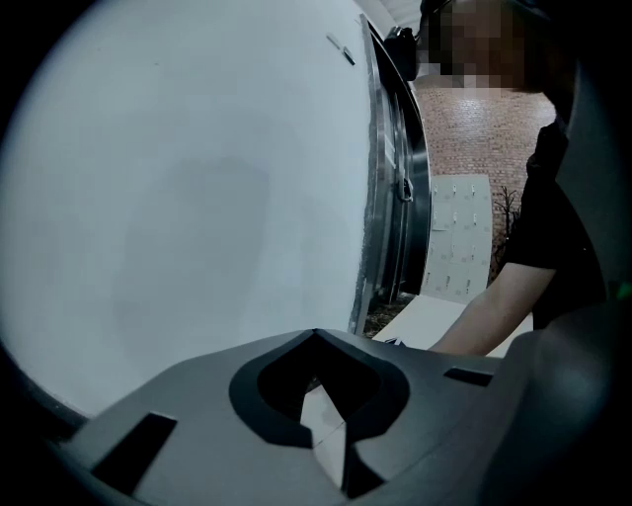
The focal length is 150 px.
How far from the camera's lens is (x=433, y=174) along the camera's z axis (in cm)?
196.5

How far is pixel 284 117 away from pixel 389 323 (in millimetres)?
1071

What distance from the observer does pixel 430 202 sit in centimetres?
170.2

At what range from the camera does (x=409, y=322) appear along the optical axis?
2.754ft

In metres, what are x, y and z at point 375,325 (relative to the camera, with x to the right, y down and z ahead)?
(0.363, 0.459, 0.798)

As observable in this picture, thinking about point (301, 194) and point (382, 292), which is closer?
point (301, 194)

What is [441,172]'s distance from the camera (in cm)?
186.8

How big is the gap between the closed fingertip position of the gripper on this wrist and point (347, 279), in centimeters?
33.6

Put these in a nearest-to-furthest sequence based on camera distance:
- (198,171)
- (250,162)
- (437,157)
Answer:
(198,171), (250,162), (437,157)

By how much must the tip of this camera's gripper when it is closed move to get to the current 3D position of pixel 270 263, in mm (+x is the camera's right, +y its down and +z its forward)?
(-88, -28, 149)

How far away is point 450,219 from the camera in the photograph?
61.98 inches

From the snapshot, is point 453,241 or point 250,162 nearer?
point 250,162

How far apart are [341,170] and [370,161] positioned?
196mm

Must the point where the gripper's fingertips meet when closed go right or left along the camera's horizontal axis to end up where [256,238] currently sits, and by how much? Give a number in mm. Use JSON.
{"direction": "left", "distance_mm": 105}

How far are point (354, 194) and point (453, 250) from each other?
2009 mm

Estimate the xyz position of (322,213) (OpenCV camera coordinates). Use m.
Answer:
(0.017, -0.081, 0.338)

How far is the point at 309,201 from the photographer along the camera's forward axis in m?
0.309

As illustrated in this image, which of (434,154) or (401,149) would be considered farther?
(434,154)

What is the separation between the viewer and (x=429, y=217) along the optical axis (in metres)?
1.698

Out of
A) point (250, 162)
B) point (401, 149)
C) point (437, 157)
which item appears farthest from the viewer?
point (437, 157)

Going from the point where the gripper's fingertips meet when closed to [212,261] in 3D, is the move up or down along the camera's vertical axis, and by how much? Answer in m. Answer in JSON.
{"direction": "up", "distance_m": 0.035}

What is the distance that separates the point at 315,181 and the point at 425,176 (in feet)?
7.628

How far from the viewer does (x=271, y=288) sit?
262 millimetres

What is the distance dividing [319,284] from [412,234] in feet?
6.428

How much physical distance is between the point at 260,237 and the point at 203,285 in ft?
0.377

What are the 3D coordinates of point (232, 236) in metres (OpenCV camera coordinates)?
(-0.126, -0.019, 0.210)

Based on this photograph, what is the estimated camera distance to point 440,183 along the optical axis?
1.693 metres
